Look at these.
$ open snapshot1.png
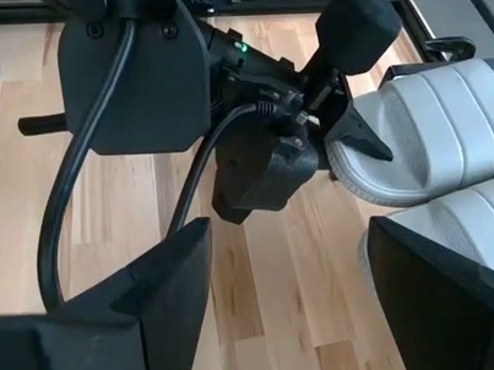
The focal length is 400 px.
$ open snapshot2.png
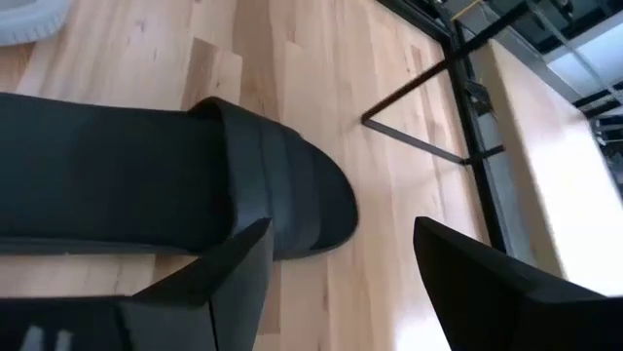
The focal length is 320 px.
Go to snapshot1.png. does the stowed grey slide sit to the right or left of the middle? right
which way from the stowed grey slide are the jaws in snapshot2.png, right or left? right
